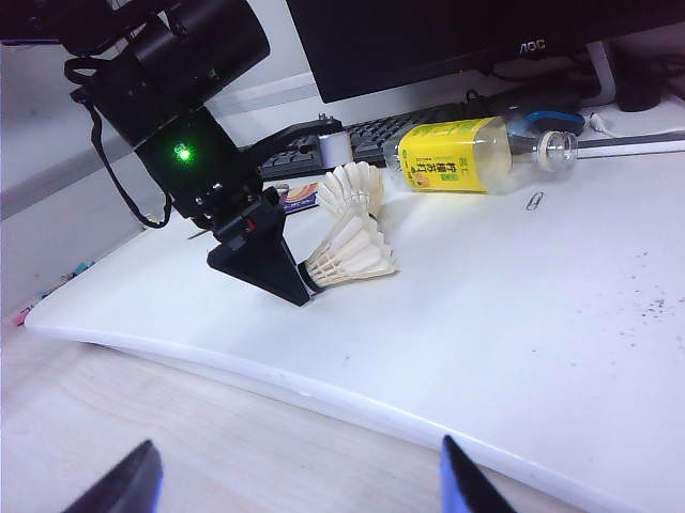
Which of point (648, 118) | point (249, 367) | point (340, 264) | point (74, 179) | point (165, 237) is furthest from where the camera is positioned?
point (74, 179)

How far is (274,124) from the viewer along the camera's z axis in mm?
833

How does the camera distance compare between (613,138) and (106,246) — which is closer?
(613,138)

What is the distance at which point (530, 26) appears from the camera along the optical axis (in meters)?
0.438

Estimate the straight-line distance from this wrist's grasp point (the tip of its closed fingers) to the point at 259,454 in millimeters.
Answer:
274

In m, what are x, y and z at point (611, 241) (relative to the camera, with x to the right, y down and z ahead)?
(0.170, -0.009, 0.316)

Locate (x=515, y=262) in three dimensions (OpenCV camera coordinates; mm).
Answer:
(113, 5, 331)

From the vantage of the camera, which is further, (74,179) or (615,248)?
(74,179)

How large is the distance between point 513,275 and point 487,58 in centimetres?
26.1

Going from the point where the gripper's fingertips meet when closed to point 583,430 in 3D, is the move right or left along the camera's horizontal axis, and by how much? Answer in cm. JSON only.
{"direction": "right", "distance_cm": 11.1}

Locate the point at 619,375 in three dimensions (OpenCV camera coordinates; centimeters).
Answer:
(12.6, 5.6, 22.8)

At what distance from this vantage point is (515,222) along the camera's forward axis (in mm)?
375

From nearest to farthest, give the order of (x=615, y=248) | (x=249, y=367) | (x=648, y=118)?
(x=615, y=248) < (x=249, y=367) < (x=648, y=118)

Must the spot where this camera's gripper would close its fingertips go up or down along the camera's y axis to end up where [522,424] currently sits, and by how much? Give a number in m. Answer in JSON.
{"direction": "down", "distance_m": 0.041}

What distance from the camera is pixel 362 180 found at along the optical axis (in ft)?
1.456

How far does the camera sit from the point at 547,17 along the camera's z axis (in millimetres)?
426

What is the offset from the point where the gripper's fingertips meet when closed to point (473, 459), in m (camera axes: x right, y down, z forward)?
(0.067, 0.058, 0.133)

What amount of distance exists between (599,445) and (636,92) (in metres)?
0.400

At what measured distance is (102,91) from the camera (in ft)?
0.965

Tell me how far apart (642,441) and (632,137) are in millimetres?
301

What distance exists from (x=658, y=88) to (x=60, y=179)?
86.2 cm

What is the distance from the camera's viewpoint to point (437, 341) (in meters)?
0.292

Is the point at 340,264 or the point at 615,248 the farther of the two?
the point at 340,264

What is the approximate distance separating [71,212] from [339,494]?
746 mm

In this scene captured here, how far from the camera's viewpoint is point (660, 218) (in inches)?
12.52

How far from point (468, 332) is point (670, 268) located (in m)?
0.118

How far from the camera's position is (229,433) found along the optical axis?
1.222ft
